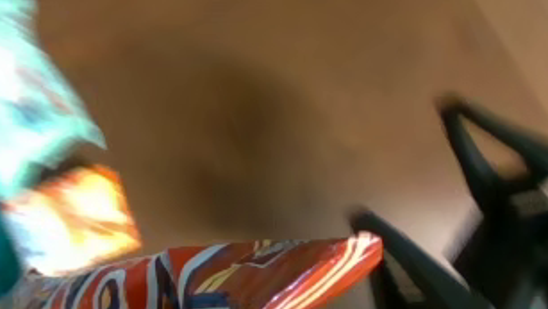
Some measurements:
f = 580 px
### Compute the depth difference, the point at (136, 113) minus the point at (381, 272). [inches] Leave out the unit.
4.3

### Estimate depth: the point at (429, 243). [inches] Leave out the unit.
23.5

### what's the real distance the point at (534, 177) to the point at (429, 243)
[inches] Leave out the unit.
10.2

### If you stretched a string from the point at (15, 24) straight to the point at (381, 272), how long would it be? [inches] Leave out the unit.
10.5

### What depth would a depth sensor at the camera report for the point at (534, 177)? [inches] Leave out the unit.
13.8

